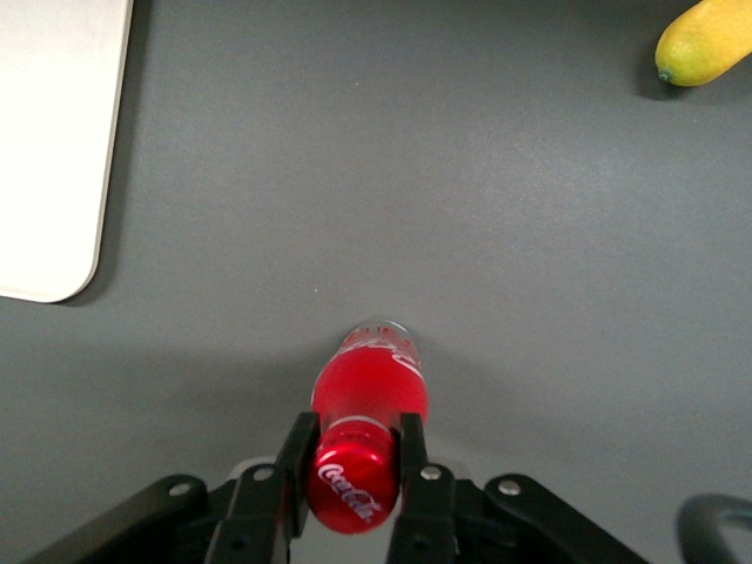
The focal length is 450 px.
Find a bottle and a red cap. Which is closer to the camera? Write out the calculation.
Bottle: pixel (371, 382), depth ≈ 18.1 cm
Red cap: pixel (354, 484), depth ≈ 12.8 cm
Compare the depths: 12.8 < 18.1
Closer: red cap
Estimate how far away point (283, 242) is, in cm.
31.0
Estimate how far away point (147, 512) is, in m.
0.094
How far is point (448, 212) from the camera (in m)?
0.307
